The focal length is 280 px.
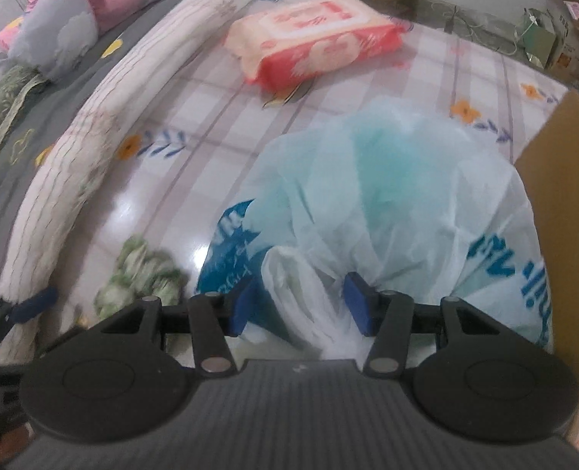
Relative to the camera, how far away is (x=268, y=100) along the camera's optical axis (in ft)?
0.915

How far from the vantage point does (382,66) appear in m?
0.274

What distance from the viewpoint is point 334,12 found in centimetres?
25.0

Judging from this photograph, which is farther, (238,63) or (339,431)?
(238,63)

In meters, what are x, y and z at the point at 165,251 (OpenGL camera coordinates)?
(-0.110, -0.015, -0.238)

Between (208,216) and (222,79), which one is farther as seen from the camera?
(222,79)

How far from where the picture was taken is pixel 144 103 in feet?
0.858

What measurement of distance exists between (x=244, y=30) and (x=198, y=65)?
85 mm

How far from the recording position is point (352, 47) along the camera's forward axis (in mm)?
245

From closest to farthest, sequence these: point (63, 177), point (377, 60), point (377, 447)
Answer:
point (377, 447) → point (63, 177) → point (377, 60)

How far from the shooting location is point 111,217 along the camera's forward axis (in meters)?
0.255

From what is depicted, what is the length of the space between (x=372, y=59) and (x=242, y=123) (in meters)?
0.171

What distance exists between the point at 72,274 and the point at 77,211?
7.1cm

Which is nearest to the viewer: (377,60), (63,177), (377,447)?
(377,447)

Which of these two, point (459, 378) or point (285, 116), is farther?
point (285, 116)

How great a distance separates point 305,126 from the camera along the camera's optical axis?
26.2 centimetres

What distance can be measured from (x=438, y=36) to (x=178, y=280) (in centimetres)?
44.2

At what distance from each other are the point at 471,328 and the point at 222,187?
0.227 metres

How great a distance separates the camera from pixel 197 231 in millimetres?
241

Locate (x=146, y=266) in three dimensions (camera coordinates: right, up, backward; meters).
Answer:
(-0.113, -0.026, -0.205)

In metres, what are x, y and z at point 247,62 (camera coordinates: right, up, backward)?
(-0.046, 0.179, -0.258)

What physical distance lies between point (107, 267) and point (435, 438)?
289mm

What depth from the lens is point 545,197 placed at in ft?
0.479
